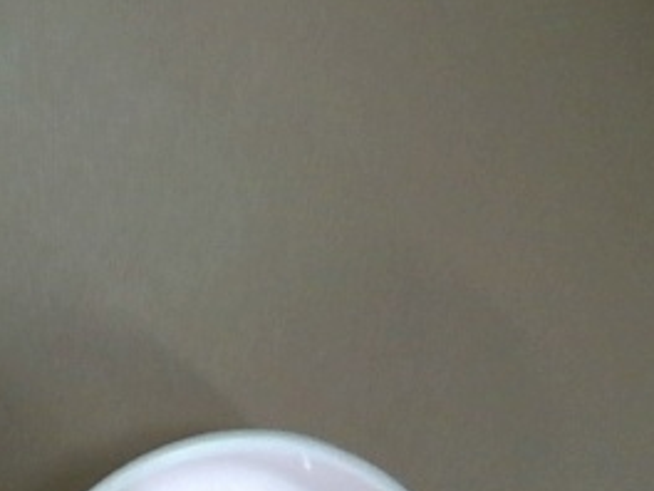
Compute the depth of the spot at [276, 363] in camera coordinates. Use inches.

10.8

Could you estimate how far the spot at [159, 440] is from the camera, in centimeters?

26.2

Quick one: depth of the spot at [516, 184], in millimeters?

302

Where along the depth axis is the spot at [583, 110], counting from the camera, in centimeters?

31.1

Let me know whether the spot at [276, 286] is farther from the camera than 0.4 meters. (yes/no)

No

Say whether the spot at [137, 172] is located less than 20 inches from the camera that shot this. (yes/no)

Yes

